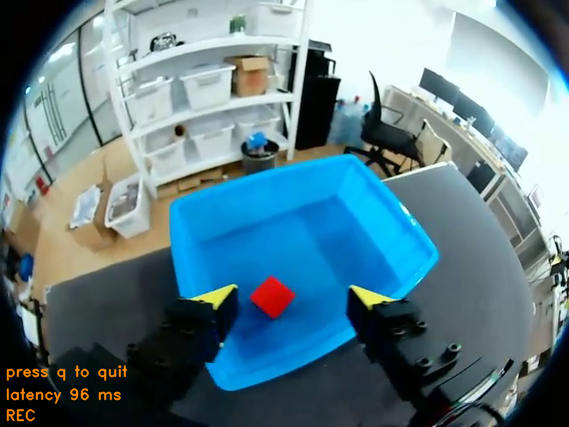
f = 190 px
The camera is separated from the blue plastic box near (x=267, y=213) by 22.8 cm.
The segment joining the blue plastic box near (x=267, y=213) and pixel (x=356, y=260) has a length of 12.5 cm.
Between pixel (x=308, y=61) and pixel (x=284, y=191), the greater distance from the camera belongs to pixel (x=308, y=61).
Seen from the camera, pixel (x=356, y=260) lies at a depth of 21.8 cm.
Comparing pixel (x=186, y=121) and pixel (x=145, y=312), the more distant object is pixel (x=186, y=121).
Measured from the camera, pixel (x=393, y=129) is 111.4 cm away.
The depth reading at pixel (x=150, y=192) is 109.1 cm.
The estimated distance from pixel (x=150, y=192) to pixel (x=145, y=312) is 132.7 cm.
